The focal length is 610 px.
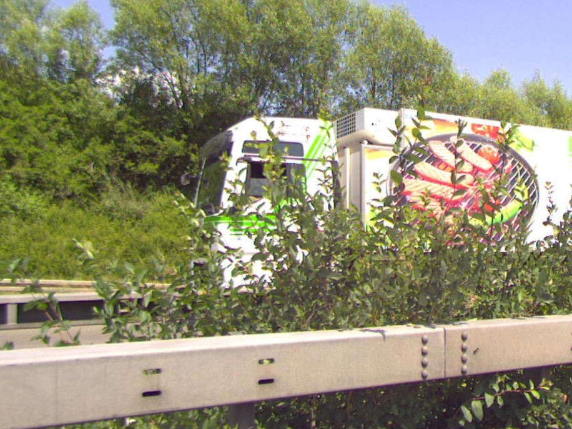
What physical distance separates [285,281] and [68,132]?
24.1 m

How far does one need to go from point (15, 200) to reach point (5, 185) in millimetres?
687

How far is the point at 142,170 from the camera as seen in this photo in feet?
84.7

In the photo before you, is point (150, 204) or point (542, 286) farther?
point (150, 204)

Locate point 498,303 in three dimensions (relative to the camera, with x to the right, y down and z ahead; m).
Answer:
(0.96, 0.39, 2.65)

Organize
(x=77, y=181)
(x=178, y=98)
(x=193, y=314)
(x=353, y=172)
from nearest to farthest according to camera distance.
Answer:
(x=193, y=314) < (x=353, y=172) < (x=77, y=181) < (x=178, y=98)

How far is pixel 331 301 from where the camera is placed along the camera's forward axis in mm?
3174

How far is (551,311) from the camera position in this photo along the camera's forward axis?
263cm

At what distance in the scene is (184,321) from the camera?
3.84 metres

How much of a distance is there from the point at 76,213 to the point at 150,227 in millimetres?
2474

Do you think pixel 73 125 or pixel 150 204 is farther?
pixel 73 125

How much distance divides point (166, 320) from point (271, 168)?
1634mm

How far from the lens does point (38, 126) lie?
79.3 feet

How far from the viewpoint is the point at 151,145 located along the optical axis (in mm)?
25049

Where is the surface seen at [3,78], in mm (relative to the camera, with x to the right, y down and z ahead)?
(-10517, -4927, 25937)

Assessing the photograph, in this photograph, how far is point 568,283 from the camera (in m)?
3.05

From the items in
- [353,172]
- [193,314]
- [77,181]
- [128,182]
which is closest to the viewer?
[193,314]

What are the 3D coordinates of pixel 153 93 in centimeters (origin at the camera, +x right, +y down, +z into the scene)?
(-576, -518, 2942)

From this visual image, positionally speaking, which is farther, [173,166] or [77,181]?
[173,166]

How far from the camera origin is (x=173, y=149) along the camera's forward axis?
26.2m

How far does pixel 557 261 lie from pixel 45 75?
2701 cm

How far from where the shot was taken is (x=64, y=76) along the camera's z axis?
1103 inches

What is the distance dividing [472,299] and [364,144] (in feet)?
29.7
